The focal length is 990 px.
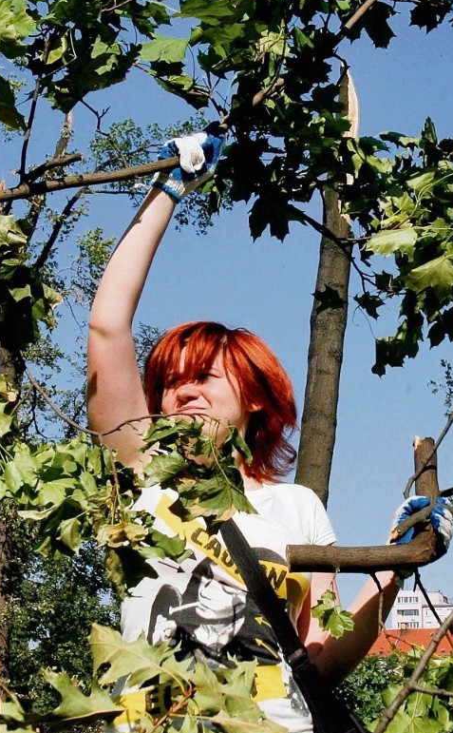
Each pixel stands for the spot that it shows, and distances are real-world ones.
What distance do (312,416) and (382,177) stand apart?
5.86 feet

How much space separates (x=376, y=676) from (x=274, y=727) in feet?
71.6

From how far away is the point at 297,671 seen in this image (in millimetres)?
2154

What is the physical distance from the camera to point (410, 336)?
246cm

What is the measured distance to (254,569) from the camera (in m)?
2.10

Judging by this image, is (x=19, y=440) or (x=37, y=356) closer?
(x=19, y=440)

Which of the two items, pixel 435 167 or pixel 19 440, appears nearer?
pixel 19 440

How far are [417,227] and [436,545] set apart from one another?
76 centimetres

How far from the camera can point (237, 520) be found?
2465mm

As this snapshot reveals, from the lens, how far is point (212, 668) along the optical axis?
79.7 inches

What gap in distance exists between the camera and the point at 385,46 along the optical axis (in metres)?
2.49

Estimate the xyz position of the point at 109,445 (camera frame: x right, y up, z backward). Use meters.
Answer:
(-0.26, -0.18, -2.22)

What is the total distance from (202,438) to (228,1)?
0.91 metres

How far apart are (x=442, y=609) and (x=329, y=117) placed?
3.79 ft

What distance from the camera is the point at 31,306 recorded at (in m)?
2.16

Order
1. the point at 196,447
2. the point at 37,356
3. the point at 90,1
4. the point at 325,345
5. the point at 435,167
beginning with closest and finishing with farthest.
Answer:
1. the point at 196,447
2. the point at 90,1
3. the point at 435,167
4. the point at 325,345
5. the point at 37,356

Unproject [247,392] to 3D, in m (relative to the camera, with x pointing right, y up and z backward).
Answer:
(0.06, -0.07, -2.67)

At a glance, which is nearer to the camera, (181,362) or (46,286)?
(46,286)

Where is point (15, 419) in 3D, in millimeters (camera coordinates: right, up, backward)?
(-409, -103, -1909)

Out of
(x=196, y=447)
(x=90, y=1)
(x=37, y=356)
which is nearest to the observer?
(x=196, y=447)

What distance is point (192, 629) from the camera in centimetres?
214

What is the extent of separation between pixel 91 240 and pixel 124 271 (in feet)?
51.3

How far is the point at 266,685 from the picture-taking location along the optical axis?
2.21m
